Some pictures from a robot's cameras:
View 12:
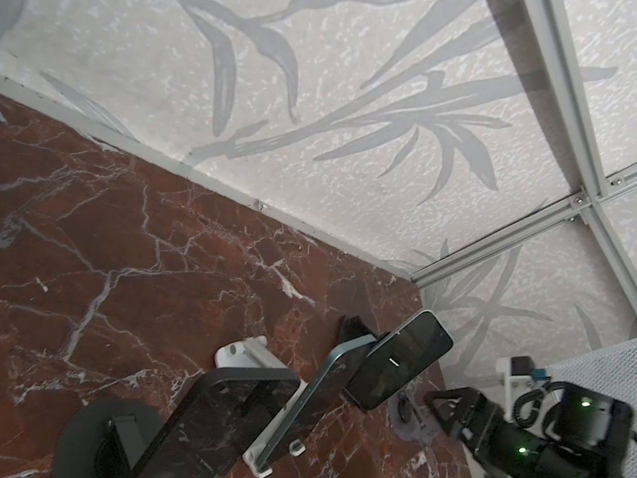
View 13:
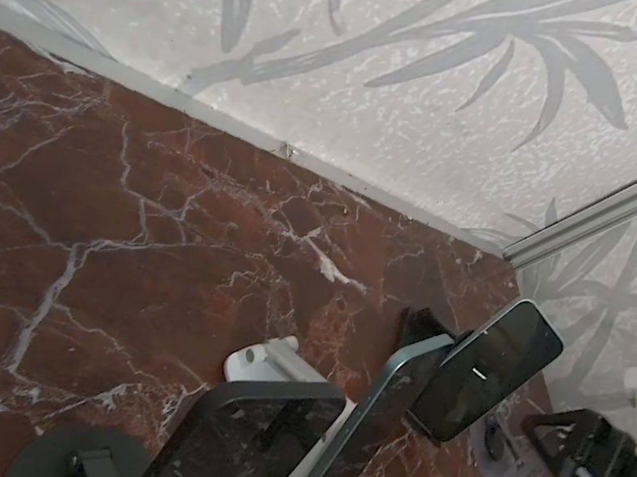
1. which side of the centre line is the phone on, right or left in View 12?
right
